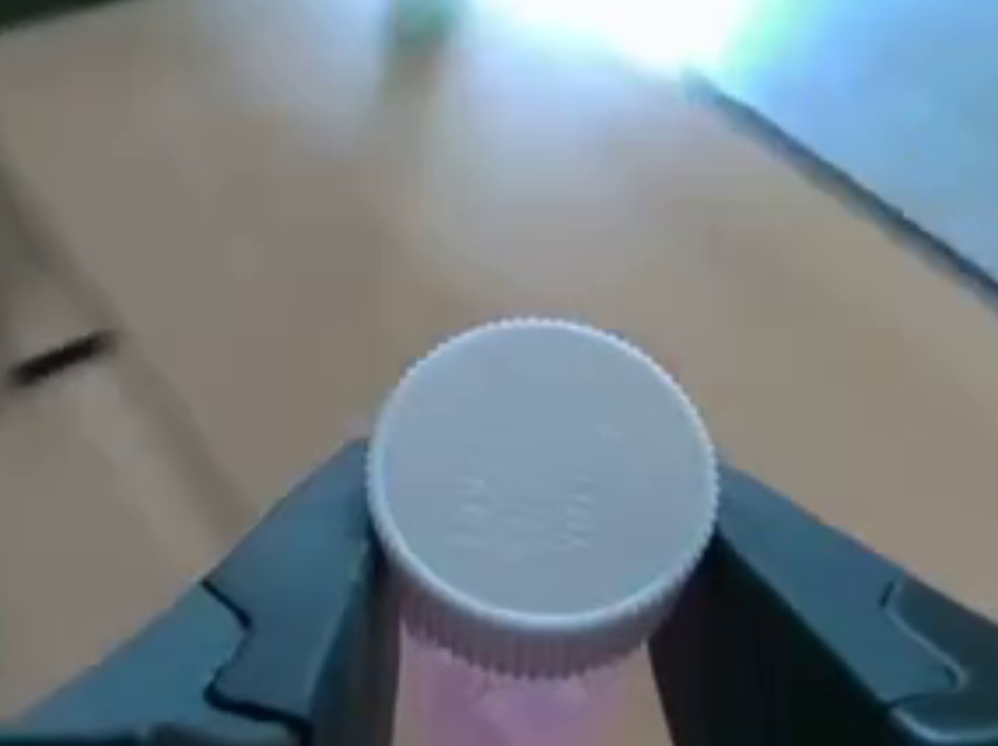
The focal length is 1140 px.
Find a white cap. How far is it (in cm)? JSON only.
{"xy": [544, 464], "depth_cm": 8.3}
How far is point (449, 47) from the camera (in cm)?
36.9
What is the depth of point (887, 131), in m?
2.114
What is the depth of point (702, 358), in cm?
27.3
